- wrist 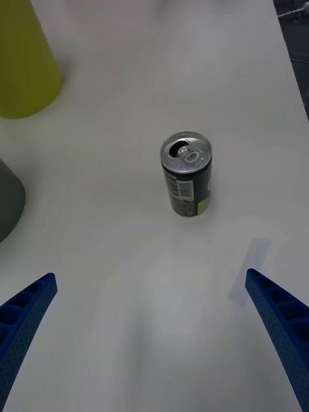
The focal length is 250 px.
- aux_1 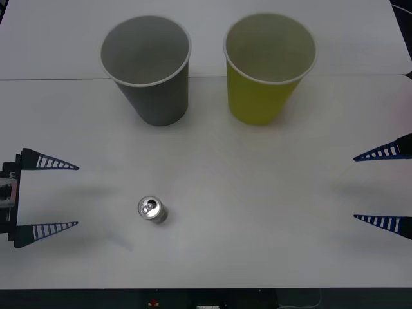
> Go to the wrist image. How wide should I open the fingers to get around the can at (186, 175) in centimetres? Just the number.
4.8
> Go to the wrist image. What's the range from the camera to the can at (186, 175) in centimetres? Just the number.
24.3
